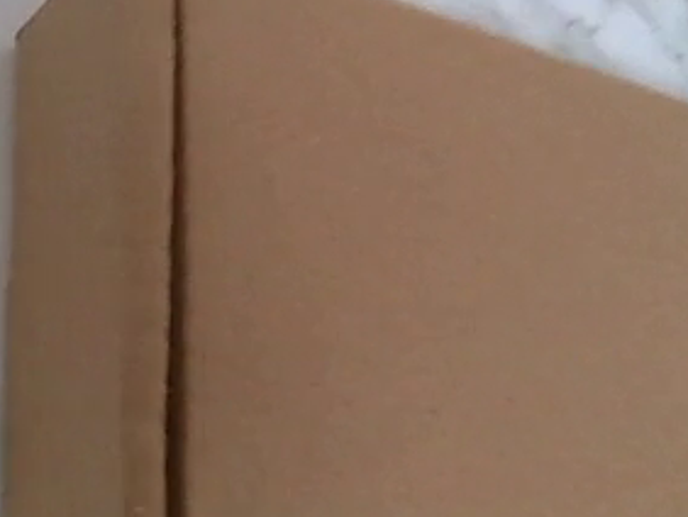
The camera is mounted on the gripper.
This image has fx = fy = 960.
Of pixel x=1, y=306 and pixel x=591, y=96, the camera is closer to pixel x=1, y=306.
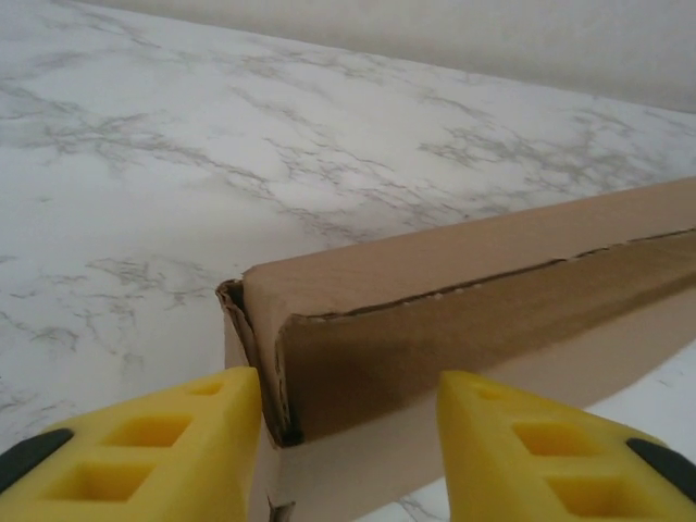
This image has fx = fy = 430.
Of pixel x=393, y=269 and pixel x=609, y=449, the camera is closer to pixel x=609, y=449.
